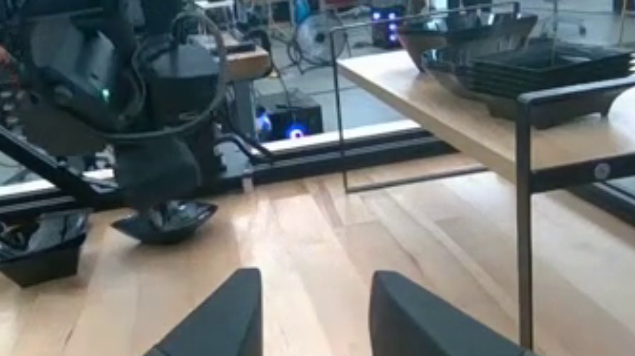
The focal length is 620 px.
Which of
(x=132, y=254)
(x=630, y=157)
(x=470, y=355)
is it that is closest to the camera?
(x=470, y=355)

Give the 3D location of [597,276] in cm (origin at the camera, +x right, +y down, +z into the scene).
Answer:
(21.5, 7.7, 49.7)

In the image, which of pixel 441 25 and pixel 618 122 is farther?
pixel 441 25

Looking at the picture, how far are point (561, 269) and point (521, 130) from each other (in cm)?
25.4

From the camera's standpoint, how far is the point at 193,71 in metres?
0.515

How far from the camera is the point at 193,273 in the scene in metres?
0.559

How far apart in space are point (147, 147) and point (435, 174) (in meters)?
0.386

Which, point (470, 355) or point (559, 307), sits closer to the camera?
point (470, 355)

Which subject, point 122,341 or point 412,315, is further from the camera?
point 122,341

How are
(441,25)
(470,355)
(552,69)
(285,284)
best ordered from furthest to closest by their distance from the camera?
(285,284), (441,25), (552,69), (470,355)

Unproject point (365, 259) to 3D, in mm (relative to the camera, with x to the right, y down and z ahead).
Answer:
(41, 74, 556)

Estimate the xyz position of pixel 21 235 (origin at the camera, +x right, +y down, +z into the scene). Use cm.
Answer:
(-29.7, 5.7, 59.3)

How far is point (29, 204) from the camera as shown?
749 millimetres

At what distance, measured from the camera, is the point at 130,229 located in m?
0.638

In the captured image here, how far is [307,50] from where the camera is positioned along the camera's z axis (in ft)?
11.521

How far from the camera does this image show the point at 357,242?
0.593 metres

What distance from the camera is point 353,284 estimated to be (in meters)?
0.516

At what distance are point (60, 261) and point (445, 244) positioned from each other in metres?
0.360

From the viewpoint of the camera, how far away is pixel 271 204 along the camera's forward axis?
2.320ft

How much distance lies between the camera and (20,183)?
81.0cm

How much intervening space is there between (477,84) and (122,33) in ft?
0.771

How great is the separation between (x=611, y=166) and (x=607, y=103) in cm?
6.2

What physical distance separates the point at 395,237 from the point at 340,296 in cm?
11.8
